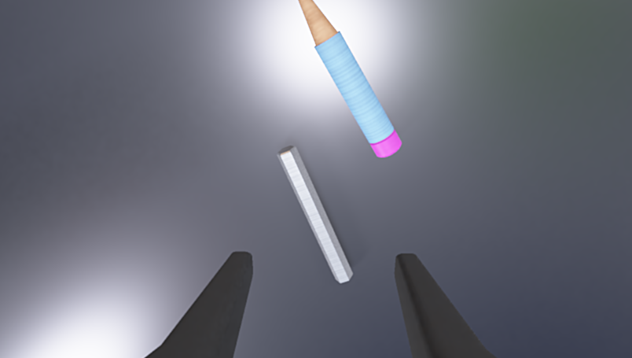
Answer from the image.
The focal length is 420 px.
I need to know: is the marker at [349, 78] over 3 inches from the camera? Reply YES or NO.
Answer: YES
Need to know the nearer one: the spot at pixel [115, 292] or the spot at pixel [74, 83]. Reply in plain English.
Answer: the spot at pixel [74, 83]
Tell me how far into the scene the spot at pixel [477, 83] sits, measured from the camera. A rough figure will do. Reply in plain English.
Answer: I'd estimate 7 inches.
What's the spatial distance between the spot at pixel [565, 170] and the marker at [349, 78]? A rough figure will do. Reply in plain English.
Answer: Looks like 5 inches.
